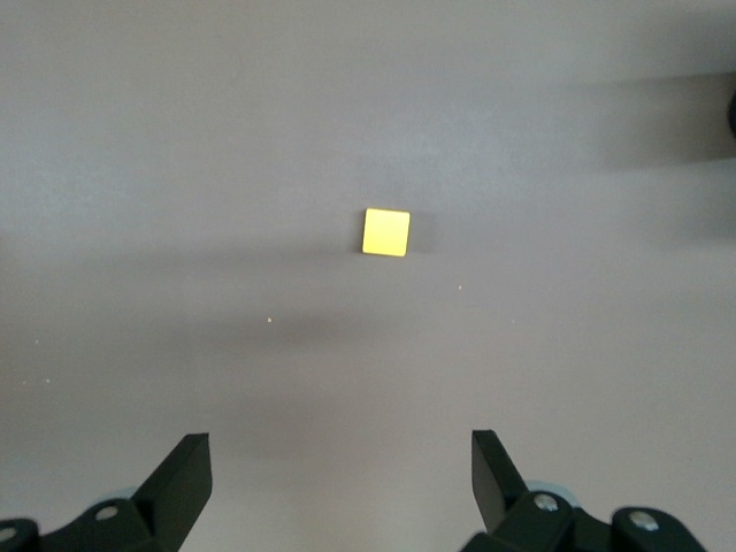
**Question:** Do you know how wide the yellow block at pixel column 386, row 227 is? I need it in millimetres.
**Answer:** 48 mm.

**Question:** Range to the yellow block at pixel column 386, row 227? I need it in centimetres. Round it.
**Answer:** 50 cm.

